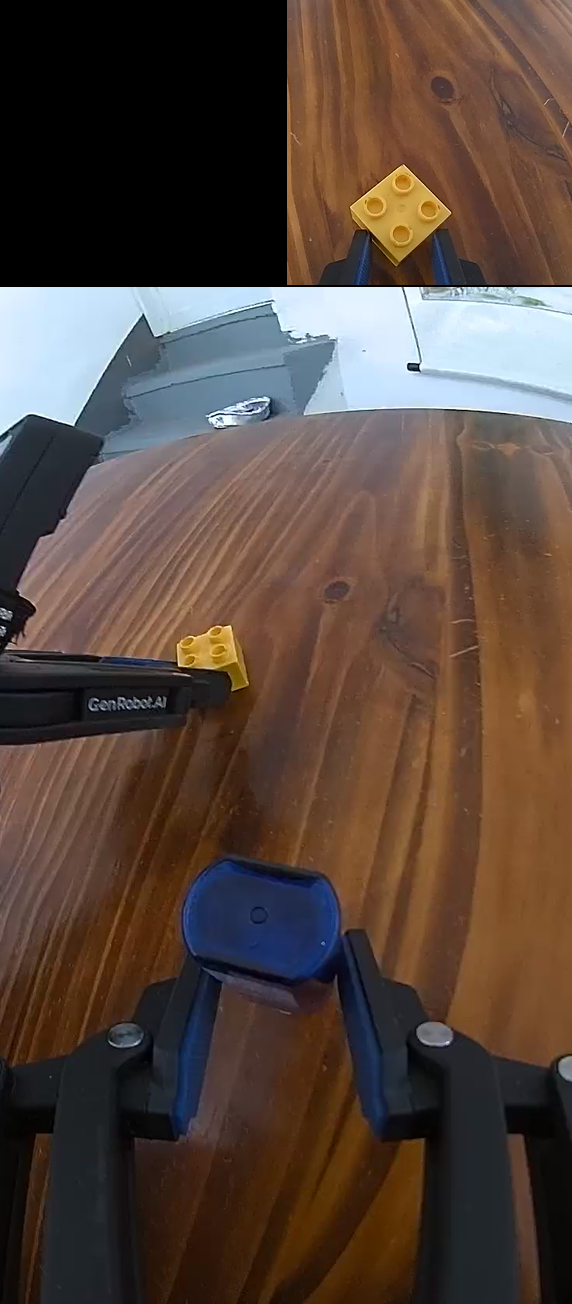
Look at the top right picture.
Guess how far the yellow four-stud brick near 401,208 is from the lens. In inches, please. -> 4.7 in
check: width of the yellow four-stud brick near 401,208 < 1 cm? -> no
